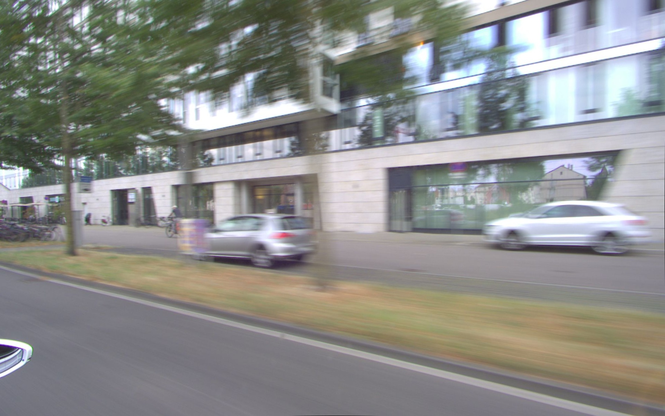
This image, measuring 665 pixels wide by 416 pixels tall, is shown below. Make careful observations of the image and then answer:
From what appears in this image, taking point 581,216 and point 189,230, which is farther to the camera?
point 581,216

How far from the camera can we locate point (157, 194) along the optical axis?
31694mm

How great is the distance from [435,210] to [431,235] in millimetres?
1631

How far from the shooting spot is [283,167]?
23280 mm

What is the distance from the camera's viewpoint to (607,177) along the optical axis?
14273 millimetres

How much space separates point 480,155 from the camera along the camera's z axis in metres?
16.5

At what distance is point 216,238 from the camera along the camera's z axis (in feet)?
33.0

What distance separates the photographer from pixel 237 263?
10.0m

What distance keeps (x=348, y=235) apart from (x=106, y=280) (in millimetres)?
12438

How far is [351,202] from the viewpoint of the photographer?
20444mm

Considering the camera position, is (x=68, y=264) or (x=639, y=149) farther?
(x=639, y=149)

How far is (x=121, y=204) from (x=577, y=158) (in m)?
39.5

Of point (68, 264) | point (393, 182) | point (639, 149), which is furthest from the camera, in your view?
point (393, 182)

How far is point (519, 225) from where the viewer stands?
11.5 meters

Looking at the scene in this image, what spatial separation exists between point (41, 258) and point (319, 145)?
9.96 m

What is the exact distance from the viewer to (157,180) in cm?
3164

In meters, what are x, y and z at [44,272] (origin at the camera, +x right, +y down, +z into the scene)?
(-7.54, 1.46, 8.88)

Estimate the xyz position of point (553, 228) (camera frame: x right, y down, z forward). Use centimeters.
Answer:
(713, 44, 1099)

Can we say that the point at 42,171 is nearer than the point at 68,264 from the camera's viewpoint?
No

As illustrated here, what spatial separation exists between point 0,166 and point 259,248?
59.9ft

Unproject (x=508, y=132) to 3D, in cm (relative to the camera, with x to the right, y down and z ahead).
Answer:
(828, -368, 1603)

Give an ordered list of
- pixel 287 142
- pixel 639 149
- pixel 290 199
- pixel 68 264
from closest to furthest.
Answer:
pixel 68 264 → pixel 639 149 → pixel 287 142 → pixel 290 199

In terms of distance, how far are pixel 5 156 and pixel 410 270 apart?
854 inches
